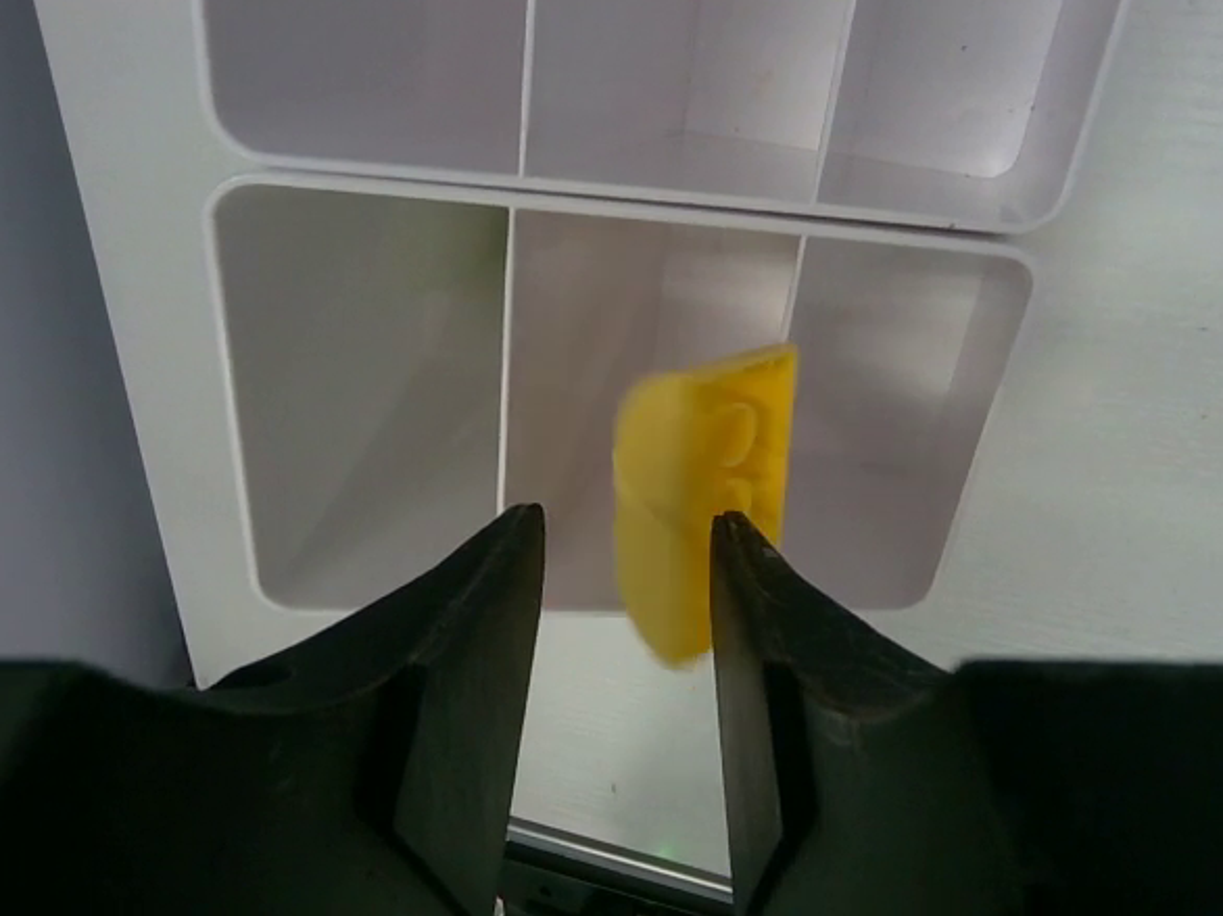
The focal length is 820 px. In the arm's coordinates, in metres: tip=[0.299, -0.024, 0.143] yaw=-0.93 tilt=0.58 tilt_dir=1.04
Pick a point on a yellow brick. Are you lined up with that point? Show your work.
Yellow brick: at (702, 493)
Where the gripper would land: (625, 517)
Gap right in the picture ≈ 0.014 m
Gap up in the picture ≈ 0.006 m
Picture right, in the arm's axes = (cos(yaw), sin(yaw)) = (cos(-0.93), sin(-0.93)) = (0.598, -0.802)
Picture up, in the arm's axes = (-sin(yaw), cos(yaw)) = (0.802, 0.598)
Move = gap right * picture right + gap up * picture up = 0.014 * (0.598, -0.802) + 0.006 * (0.802, 0.598) = (0.013, -0.008) m
Target = tip + move = (0.299, -0.024) + (0.013, -0.008) = (0.312, -0.032) m
Length of the move = sqrt(0.013^2 + (-0.008)^2) = 0.015 m
Lined up (within 0.02 m)? 0.015 < 0.02, so yes
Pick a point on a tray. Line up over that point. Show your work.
Tray: at (368, 399)
Where the gripper would land: (625, 517)
Gap right in the picture ≈ -0.074 m
Gap up in the picture ≈ 0.006 m
Picture right, in the arm's axes = (cos(yaw), sin(yaw)) = (cos(-0.93), sin(-0.93)) = (0.598, -0.802)
Picture up, in the arm's axes = (-sin(yaw), cos(yaw)) = (0.802, 0.598)
Move = gap right * picture right + gap up * picture up = -0.074 * (0.598, -0.802) + 0.006 * (0.802, 0.598) = (-0.039, 0.063) m
Target = tip + move = (0.299, -0.024) + (-0.039, 0.063) = (0.260, 0.039) m
Length of the move = sqrt((-0.039)^2 + 0.063^2) = 0.074 m
Lined up to begin with (within 0.02 m)? 0.074 >= 0.02, so no
